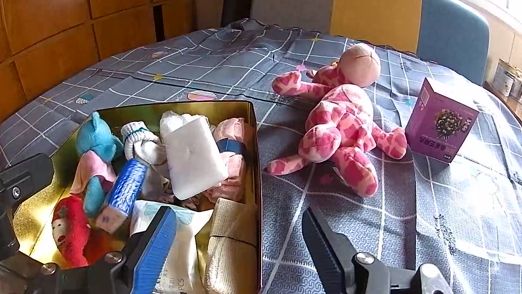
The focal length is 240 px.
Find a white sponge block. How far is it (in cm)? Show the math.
Location: (197, 167)
Edge pixels: (168, 167), (217, 147)
Apparent span = √((217 − 168)² + (167 − 147)²) = 53 px
Physical span ≈ 5.8 cm
Depth = focal length × physical span ÷ apparent span = 240 × 5.8 ÷ 53 = 26.3 cm
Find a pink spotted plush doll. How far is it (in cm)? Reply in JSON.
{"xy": [342, 98], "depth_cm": 28.8}
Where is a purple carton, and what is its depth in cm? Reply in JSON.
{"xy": [441, 120], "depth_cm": 27.7}
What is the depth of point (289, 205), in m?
0.262
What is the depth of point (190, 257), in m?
0.187
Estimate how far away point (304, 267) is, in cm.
19.8
